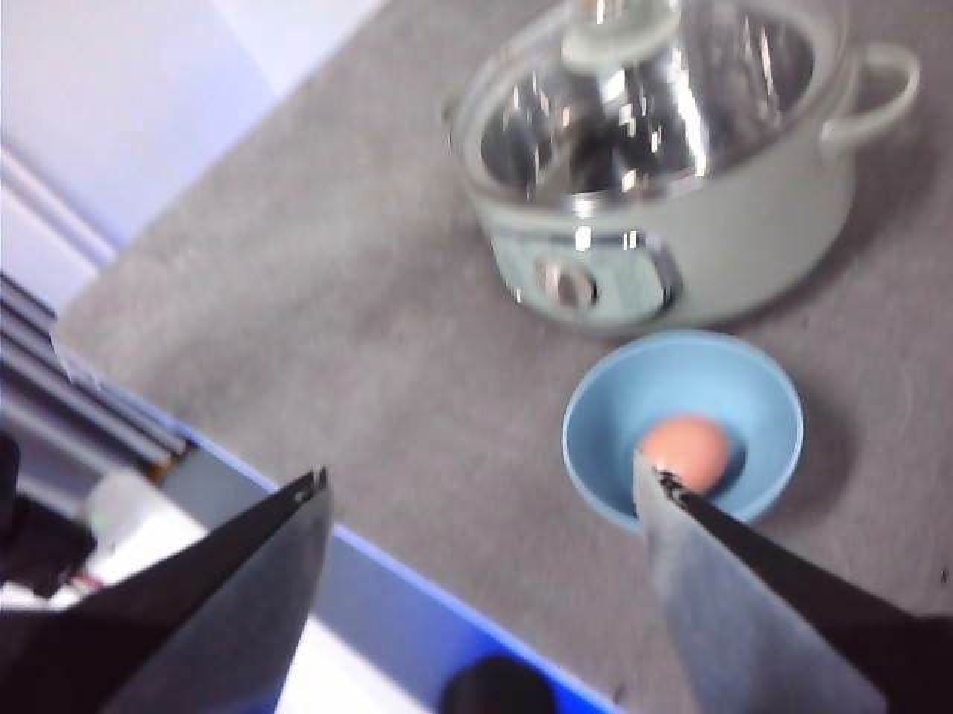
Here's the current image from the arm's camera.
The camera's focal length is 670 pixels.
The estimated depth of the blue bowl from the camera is 15.0in.
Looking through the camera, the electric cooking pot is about 20.4in away.
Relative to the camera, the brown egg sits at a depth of 14.1in.
